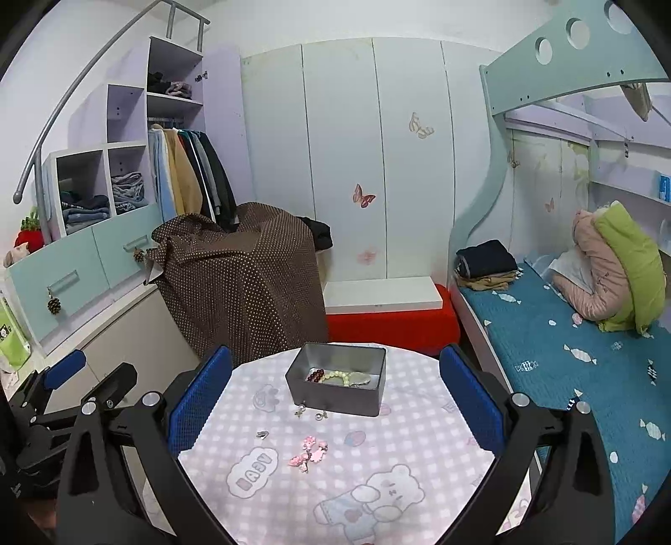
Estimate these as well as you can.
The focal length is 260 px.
How much distance separates the camera from the pink earrings at pixel (x=308, y=452)?

~298 millimetres

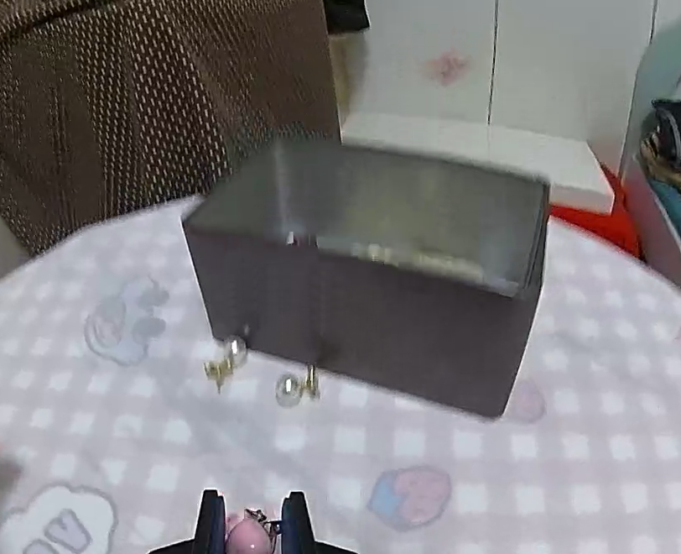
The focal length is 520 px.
How much distance separates the camera from the pink-and-white checked cloth at pixel (x=629, y=488)?

~176 millimetres

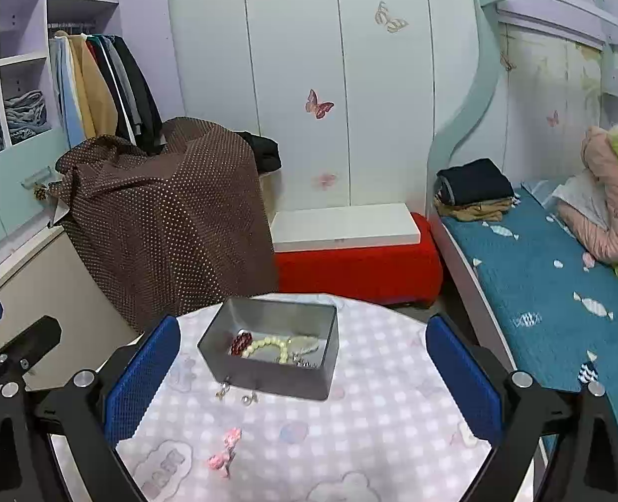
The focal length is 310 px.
How much distance separates the camera from the metal tin at pixel (x=270, y=370)?

~299 millimetres

